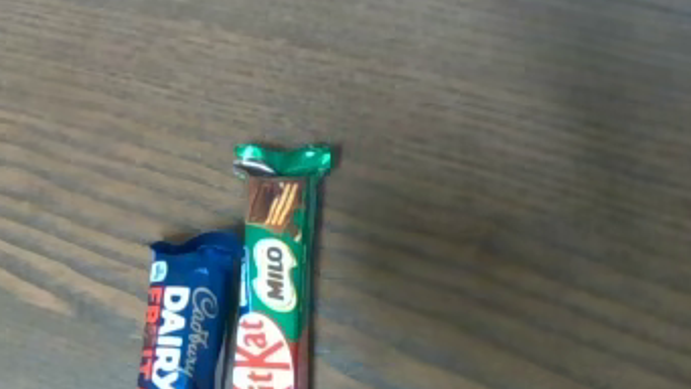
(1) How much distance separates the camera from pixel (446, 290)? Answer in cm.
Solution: 26.0cm
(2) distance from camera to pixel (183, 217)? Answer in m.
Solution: 0.271m
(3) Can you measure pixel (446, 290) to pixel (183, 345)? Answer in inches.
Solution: 4.0in
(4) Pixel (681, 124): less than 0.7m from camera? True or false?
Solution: true
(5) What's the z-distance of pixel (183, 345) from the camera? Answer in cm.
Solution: 23.2cm
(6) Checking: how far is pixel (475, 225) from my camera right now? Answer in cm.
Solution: 26.9cm
